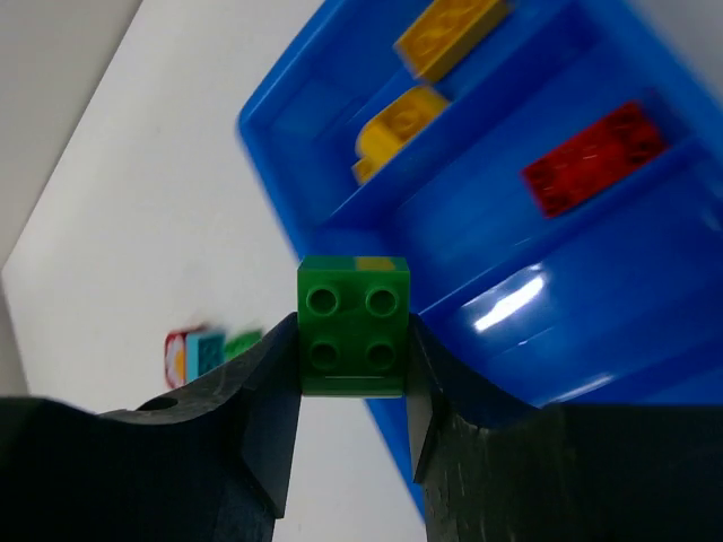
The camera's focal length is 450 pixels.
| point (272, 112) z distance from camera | 0.29 m. |
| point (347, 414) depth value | 0.35 m. |
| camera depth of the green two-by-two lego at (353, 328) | 0.13 m. |
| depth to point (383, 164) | 0.27 m. |
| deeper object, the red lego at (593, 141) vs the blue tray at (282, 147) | The blue tray. |
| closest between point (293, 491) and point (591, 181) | Point (591, 181). |
